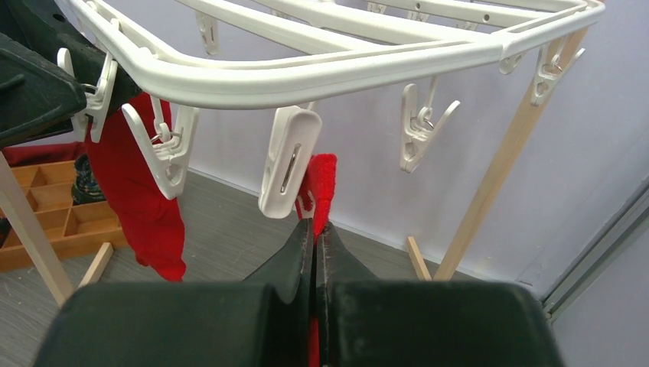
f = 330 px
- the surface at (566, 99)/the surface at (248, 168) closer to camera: the surface at (566, 99)
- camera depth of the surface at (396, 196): 0.660 m
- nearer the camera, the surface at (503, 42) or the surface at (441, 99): the surface at (503, 42)
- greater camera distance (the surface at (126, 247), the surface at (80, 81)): the surface at (126, 247)
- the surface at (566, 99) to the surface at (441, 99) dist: 0.171 m
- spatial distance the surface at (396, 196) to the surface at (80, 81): 0.557 m
